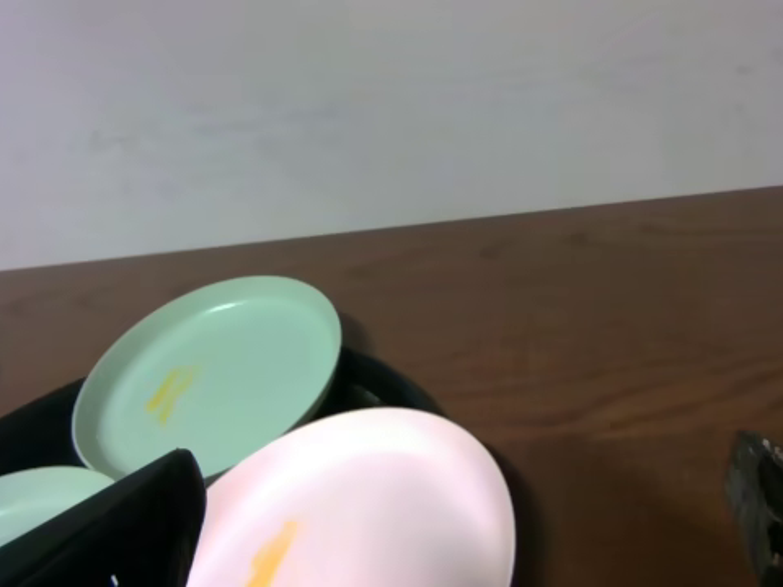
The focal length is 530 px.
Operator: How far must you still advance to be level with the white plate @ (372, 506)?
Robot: 130 millimetres
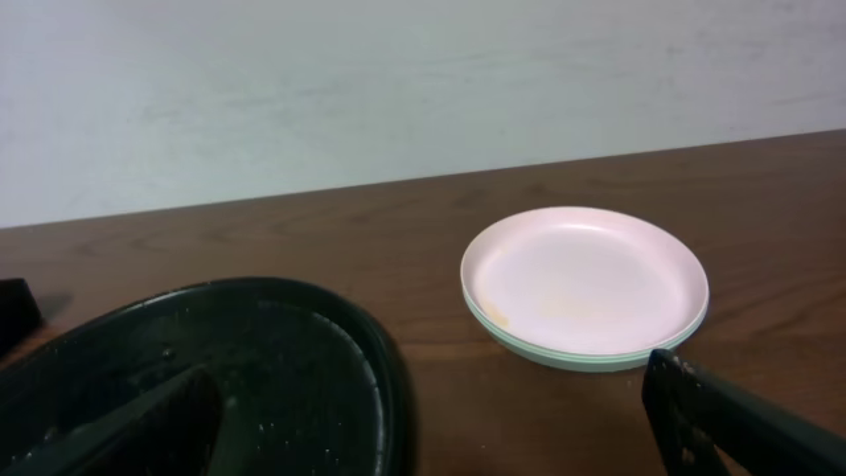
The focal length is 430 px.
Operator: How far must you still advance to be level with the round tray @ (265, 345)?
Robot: 214 millimetres
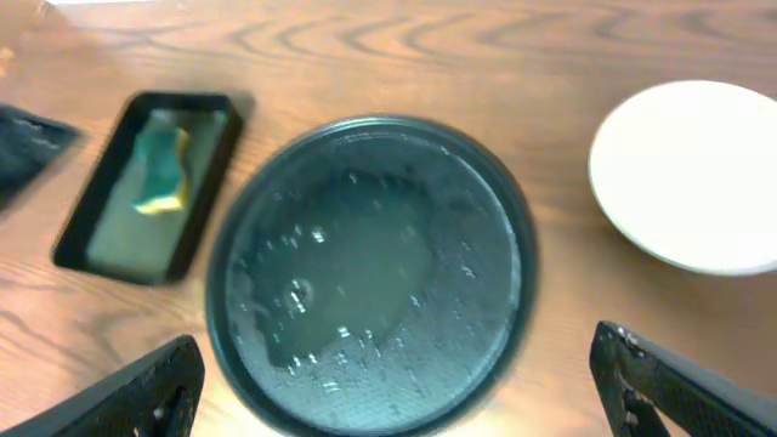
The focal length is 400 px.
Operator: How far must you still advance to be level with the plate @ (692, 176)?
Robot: 292 millimetres
